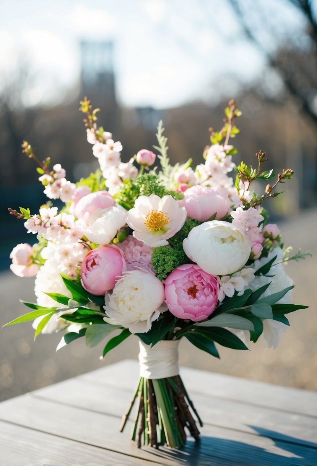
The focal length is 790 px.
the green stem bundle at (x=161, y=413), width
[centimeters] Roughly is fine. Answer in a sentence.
For the green stem bundle at (x=161, y=413), the width is 10 centimeters.
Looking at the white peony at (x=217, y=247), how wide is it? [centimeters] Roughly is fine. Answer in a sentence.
The physical width of the white peony at (x=217, y=247) comes out to 8 centimeters.
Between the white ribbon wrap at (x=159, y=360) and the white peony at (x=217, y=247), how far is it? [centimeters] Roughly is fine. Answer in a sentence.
Taking depth into account, the white peony at (x=217, y=247) and the white ribbon wrap at (x=159, y=360) are 21 centimeters apart.
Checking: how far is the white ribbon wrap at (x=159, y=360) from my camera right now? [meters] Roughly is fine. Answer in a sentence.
The white ribbon wrap at (x=159, y=360) lies at roughly 1.05 meters from the camera.
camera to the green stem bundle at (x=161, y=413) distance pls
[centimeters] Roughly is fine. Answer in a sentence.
From where the picture was taken, the green stem bundle at (x=161, y=413) is about 105 centimeters away.
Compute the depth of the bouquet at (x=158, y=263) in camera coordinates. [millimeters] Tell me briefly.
The bouquet at (x=158, y=263) sits 954 millimeters from the camera.
